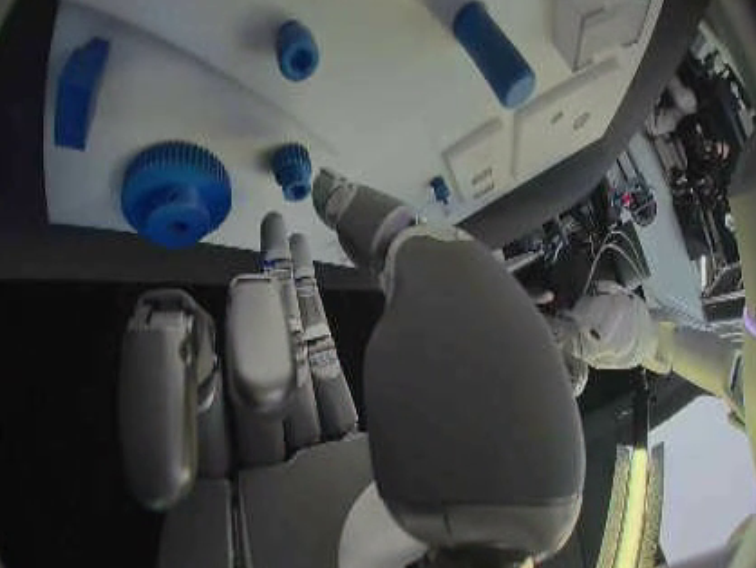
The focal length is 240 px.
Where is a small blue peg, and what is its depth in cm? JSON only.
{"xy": [292, 167], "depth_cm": 11.8}
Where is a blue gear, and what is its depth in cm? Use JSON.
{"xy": [174, 192], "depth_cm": 9.4}
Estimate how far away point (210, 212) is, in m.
0.123
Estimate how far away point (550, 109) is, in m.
0.140
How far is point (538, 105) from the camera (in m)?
0.139
